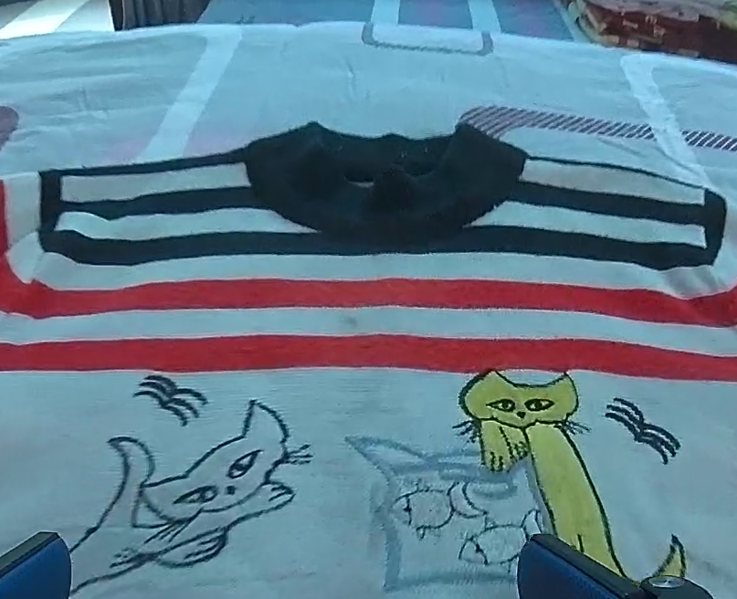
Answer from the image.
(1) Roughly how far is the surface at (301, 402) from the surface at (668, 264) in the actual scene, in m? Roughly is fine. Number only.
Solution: 0.20
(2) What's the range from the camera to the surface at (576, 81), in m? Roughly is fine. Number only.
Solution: 0.50
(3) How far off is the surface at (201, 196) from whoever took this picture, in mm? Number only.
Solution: 368
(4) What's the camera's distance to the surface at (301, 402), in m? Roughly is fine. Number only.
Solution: 0.27
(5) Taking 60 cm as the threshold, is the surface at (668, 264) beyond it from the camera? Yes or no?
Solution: no
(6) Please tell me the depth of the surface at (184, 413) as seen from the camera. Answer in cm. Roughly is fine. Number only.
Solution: 26
